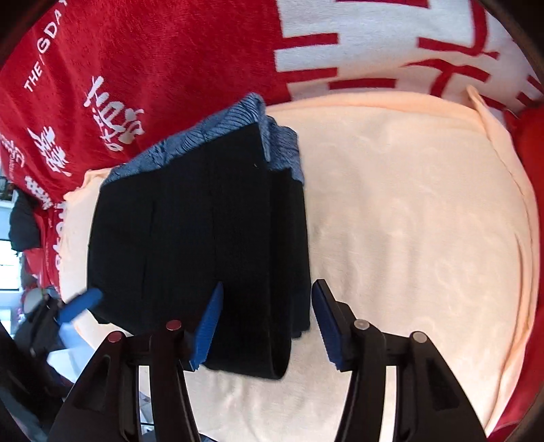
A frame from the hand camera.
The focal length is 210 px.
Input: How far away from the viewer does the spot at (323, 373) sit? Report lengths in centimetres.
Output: 14.9 centimeters
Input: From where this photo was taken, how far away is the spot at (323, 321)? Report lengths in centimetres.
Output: 9.0 centimeters
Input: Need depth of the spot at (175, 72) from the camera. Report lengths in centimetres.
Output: 15.7 centimeters
